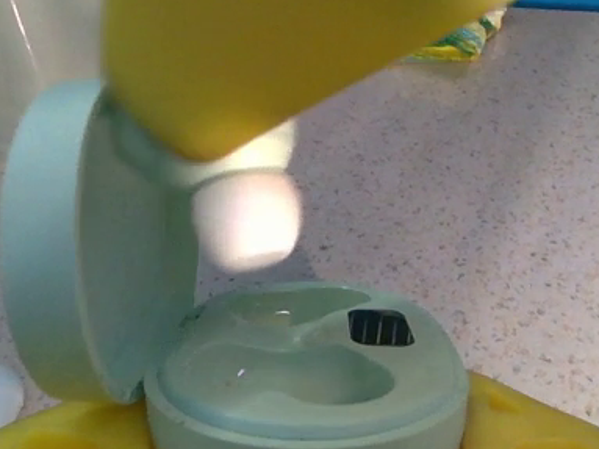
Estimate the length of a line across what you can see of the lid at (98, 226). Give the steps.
True span ≈ 3.4 cm
Edge pixels: (98, 82), (98, 399)
Span in pixels = 399 − 82 = 317 px
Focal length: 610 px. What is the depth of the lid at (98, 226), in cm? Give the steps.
Distance = focal length × true span ÷ span in pixels = 610 × 3.4 ÷ 317 = 6.5 cm
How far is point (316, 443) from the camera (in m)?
0.057
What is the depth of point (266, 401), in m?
0.061
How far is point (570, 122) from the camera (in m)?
0.385
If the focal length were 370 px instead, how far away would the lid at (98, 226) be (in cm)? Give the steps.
Distance = focal length × true span ÷ span in pixels = 370 × 3.4 ÷ 317 = 4.0 cm
